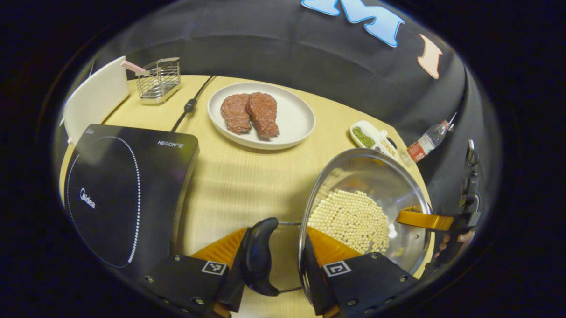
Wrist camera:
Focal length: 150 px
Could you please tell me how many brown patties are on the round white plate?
There are two brown patties on the plate.

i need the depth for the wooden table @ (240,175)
Approximately 20.8 cm

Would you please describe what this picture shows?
A wide-angle view from a robot's wrist or hand-held gripper shows a light wooden table with a black induction cooktop, a plate of brown patties, a wire basket, a bottle and a metal vessel holding small pale yellow balls.

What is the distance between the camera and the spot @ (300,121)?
Approximately 31.5 cm

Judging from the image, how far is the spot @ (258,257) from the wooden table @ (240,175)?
Approximately 14.1 cm

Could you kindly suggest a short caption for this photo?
A gripper's view of a tabletop cooking setup with a cooktop, food and a metal vessel.

